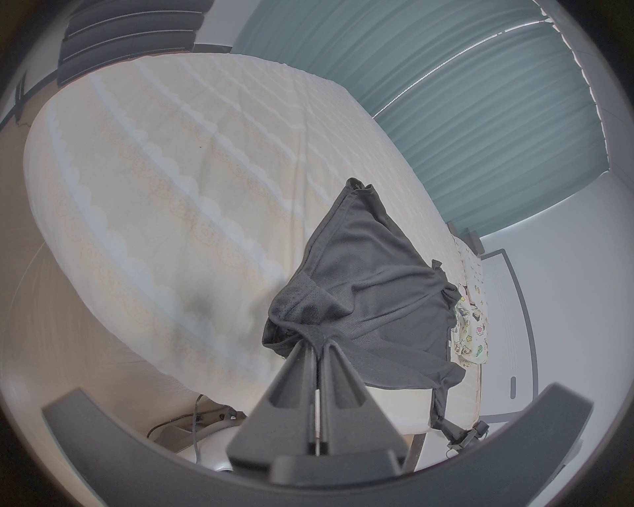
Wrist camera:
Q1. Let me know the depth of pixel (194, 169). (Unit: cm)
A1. Around 13.1 centimeters

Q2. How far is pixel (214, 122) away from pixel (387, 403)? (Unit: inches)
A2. Around 17.2 inches

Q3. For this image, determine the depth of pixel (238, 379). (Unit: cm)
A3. Around 10.8 centimeters

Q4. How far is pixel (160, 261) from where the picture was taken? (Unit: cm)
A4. Around 9.6 centimeters

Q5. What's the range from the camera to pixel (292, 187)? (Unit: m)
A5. Around 0.207 meters

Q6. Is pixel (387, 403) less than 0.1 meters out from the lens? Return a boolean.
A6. False

